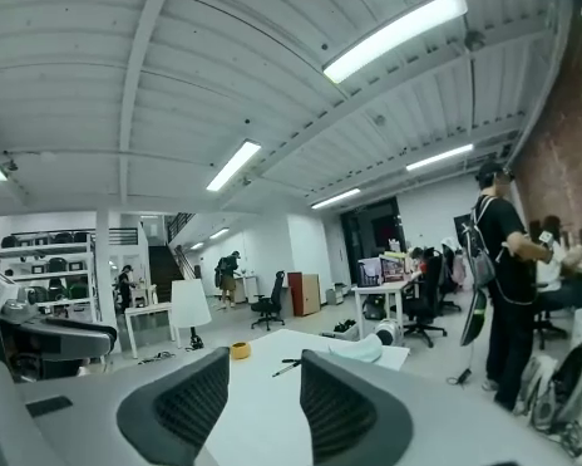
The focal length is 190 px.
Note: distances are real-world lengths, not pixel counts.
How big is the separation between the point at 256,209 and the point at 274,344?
4.30m

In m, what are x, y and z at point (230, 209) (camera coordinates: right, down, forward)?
(-1.418, -0.585, 4.333)

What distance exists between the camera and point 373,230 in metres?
4.98

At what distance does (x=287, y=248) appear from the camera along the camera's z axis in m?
4.35

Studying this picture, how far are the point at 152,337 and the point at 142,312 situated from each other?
86.2cm

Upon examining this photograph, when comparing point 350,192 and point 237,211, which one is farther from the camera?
point 237,211

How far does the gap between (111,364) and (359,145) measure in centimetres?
509.1

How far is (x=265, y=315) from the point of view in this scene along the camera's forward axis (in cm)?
374.4

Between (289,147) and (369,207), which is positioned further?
(369,207)

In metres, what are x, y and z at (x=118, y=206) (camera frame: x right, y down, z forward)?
(-3.099, -0.595, 2.644)

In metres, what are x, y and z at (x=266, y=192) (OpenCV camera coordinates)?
(-0.537, -0.912, 4.259)

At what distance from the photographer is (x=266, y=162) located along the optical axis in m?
2.95

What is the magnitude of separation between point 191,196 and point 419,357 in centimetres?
452.8

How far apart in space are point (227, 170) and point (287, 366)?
2281 mm

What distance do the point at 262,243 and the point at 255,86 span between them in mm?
3704

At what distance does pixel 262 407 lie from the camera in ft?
1.24

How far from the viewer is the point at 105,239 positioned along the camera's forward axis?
2.38m

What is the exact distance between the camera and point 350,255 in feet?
16.99

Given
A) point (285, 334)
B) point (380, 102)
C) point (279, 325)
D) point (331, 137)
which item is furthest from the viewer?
point (279, 325)

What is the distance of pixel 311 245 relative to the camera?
4.79 meters

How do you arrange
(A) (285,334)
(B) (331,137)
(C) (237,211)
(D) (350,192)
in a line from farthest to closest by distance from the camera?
(C) (237,211)
(D) (350,192)
(B) (331,137)
(A) (285,334)

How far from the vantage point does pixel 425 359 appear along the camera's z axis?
149.3 centimetres

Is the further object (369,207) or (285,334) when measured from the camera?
(369,207)
